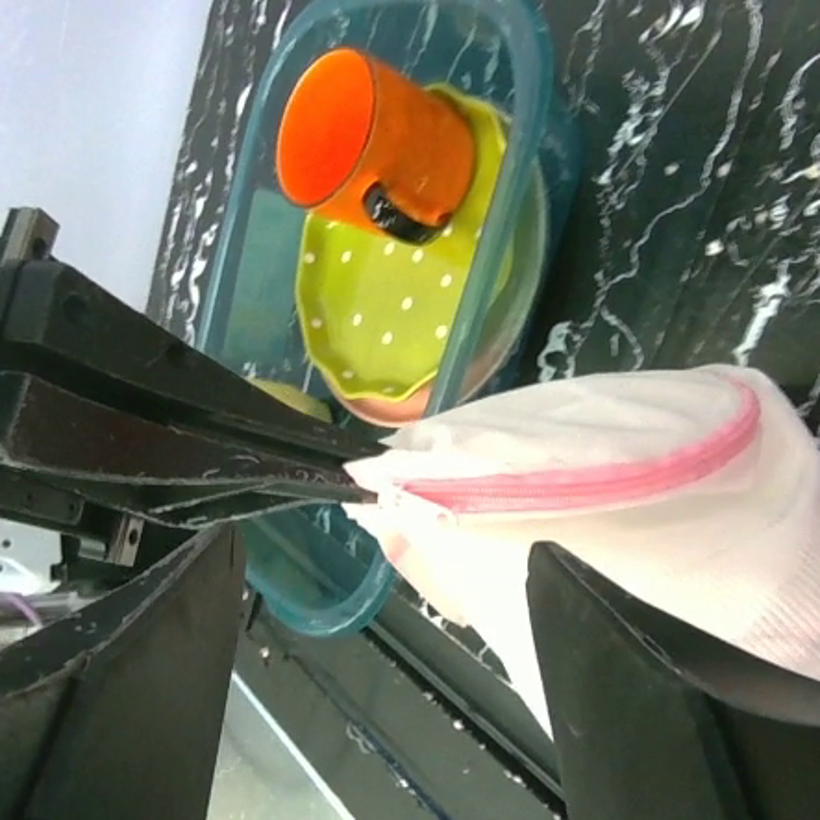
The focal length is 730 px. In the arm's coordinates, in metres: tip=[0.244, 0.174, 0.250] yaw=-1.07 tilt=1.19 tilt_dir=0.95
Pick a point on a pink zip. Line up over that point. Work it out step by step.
Pink zip: pixel (602, 485)
Spot straight below the gripper: (608, 542)
Error right in the picture: about 0.008 m
Error up in the picture: about 0.015 m
Picture right, in the arm's axes = (cos(yaw), sin(yaw)) = (cos(-1.07), sin(-1.07)) = (0.480, -0.877)
Picture up, in the arm's axes = (-sin(yaw), cos(yaw)) = (0.877, 0.480)
Move = error right * picture right + error up * picture up = 0.008 * (0.480, -0.877) + 0.015 * (0.877, 0.480) = (0.017, 0.000) m
Target = tip + move = (0.244, 0.174) + (0.017, 0.000) = (0.261, 0.174) m
Distance to move = sqrt(0.017^2 + 0.000^2) = 0.017 m
Lined up already (within 0.02 m)? 0.017 < 0.02, so yes
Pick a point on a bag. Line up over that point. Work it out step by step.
Bag: pixel (687, 482)
Spot straight below the gripper: (608, 542)
Error right in the picture: about 0.019 m
Error up in the picture: about 0.017 m
Picture right, in the arm's axes = (cos(yaw), sin(yaw)) = (cos(-1.07), sin(-1.07)) = (0.480, -0.877)
Picture up, in the arm's axes = (-sin(yaw), cos(yaw)) = (0.877, 0.480)
Move = error right * picture right + error up * picture up = 0.019 * (0.480, -0.877) + 0.017 * (0.877, 0.480) = (0.024, -0.009) m
Target = tip + move = (0.244, 0.174) + (0.024, -0.009) = (0.268, 0.165) m
Distance to move = sqrt(0.024^2 + (-0.009)^2) = 0.026 m
Lined up already (within 0.02 m)? 0.026 >= 0.02, so no
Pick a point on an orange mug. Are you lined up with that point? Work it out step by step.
Orange mug: pixel (374, 152)
Spot straight below the gripper: (608, 542)
Error right in the picture: about -0.148 m
Error up in the picture: about 0.198 m
Picture right, in the arm's axes = (cos(yaw), sin(yaw)) = (cos(-1.07), sin(-1.07)) = (0.480, -0.877)
Picture up, in the arm's axes = (-sin(yaw), cos(yaw)) = (0.877, 0.480)
Move = error right * picture right + error up * picture up = -0.148 * (0.480, -0.877) + 0.198 * (0.877, 0.480) = (0.103, 0.225) m
Target = tip + move = (0.244, 0.174) + (0.103, 0.225) = (0.347, 0.399) m
Distance to move = sqrt(0.103^2 + 0.225^2) = 0.247 m
Lined up (within 0.02 m)? 0.247 >= 0.02, so no
